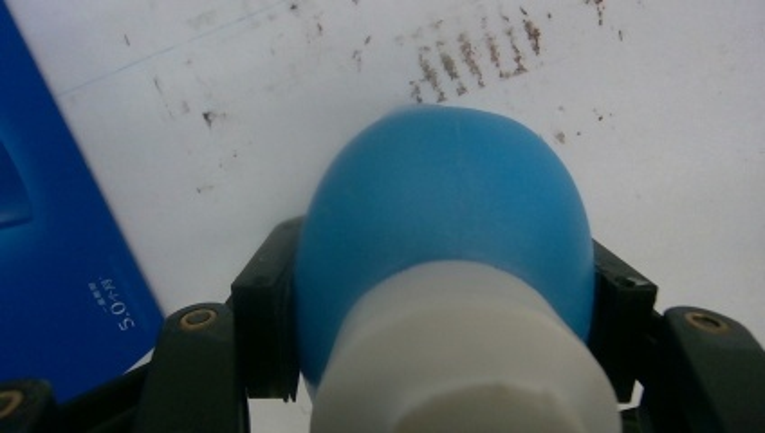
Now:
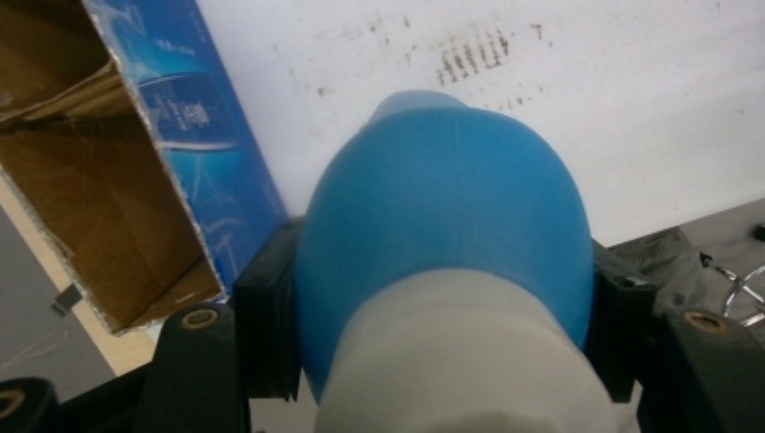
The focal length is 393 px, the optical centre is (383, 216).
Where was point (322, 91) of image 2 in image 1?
[210, 116]
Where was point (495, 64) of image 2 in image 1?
[515, 70]
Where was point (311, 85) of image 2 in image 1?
[191, 106]
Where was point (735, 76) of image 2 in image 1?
out of view
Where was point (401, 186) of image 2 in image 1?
moved
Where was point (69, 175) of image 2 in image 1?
out of view
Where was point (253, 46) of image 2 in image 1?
[89, 37]
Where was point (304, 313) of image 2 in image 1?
on the gripper
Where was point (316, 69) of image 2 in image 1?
[198, 78]
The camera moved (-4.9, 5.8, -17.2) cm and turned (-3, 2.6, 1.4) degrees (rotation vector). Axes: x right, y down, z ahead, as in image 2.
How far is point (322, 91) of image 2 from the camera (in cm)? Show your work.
In image 1: (210, 116)
Lens distortion: small
With the camera's turn undone = (210, 116) rotated by (3, -2.6, -1.4) degrees = (183, 96)
Parallax in x = 183 − 322 = -139 px
Pixels from centre = 183 − 383 = -200 px
Depth = (focal length × move right − pixels from centre × move ahead) / parallax = (393 × (-4.9) − (-200) × (-17.2)) / (-139) = (-1925.7 − 3440) / (-139) = -5365.7 / (-139) = 38.6 cm
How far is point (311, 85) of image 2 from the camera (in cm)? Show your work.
In image 1: (191, 106)
Lens distortion: small
With the camera's turn undone = (191, 106) rotated by (3, -2.6, -1.4) degrees = (162, 86)
Parallax in x = 162 − 311 = -149 px
Pixels from centre = 162 − 383 = -221 px
Depth = (focal length × move right − pixels from centre × move ahead) / parallax = (393 × (-4.9) − (-221) × (-17.2)) / (-149) = (-1925.7 − 3801.2) / (-149) = -5726.9 / (-149) = 38.4 cm
